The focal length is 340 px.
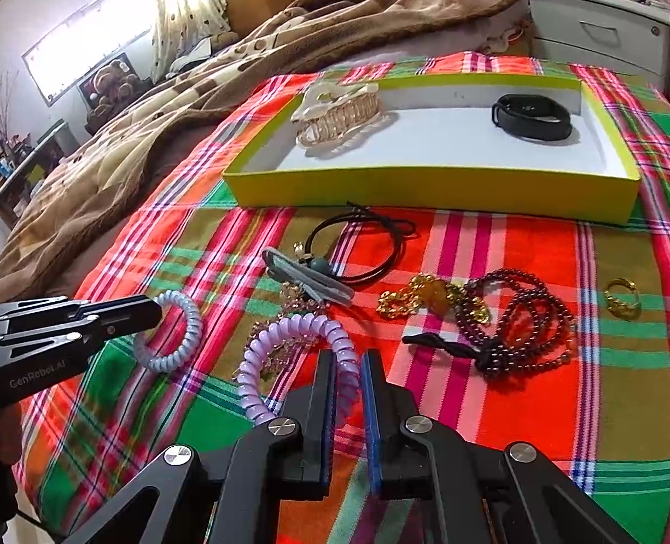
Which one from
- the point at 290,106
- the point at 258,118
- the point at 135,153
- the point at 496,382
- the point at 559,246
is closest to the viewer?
the point at 496,382

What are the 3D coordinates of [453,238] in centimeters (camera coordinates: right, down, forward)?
(6.5, -1.9, 17.8)

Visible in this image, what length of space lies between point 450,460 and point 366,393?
36mm

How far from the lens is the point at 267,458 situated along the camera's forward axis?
66 millimetres

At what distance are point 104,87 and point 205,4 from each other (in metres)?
0.965

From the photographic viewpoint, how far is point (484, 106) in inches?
10.07

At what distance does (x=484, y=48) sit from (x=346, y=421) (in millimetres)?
886

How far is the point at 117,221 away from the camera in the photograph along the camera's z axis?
1.602ft

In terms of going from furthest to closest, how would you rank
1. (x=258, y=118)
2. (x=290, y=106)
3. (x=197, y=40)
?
(x=197, y=40)
(x=258, y=118)
(x=290, y=106)

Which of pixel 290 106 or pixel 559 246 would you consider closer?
pixel 559 246

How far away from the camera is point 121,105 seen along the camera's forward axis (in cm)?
167.3

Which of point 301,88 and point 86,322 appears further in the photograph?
point 301,88

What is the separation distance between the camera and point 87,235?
1.546ft

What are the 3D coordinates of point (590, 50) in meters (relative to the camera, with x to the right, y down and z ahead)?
(0.629, -0.558, 0.511)

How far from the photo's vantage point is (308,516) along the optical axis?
0.358ft

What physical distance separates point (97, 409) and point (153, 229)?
0.581 ft

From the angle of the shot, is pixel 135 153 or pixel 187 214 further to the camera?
pixel 135 153

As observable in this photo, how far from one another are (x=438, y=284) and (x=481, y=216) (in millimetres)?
58

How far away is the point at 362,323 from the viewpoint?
164 millimetres

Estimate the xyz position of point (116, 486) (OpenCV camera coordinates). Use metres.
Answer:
(-0.130, 0.125, 0.136)

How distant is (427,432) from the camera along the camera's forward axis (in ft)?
0.240

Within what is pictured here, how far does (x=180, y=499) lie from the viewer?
0.169 ft

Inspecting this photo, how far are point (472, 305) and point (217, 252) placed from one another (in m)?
0.178
